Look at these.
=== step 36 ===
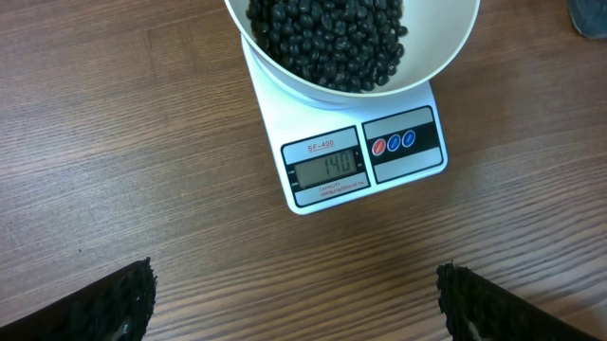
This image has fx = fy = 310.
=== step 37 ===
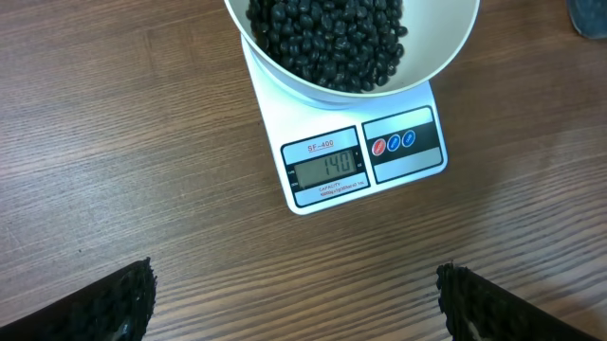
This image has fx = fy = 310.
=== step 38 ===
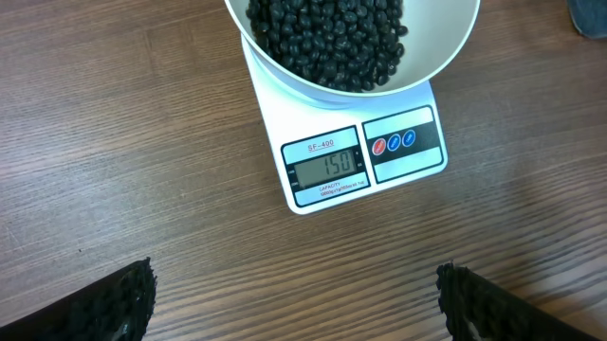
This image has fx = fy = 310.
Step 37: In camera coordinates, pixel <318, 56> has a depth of 8.9 inches.
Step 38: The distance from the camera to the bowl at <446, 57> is 7.6 inches.
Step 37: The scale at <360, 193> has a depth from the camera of 10.6 inches.
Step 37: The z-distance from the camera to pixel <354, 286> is 11.0 inches.
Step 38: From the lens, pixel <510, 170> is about 12.0 inches away.
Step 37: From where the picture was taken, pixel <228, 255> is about 10.5 inches away.
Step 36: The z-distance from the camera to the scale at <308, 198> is 10.3 inches.
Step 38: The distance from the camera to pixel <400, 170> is 10.7 inches.
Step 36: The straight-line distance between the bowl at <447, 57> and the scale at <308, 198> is 5.7 inches.
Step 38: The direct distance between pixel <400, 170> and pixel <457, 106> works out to 3.8 inches.
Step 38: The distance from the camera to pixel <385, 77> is 9.4 inches.
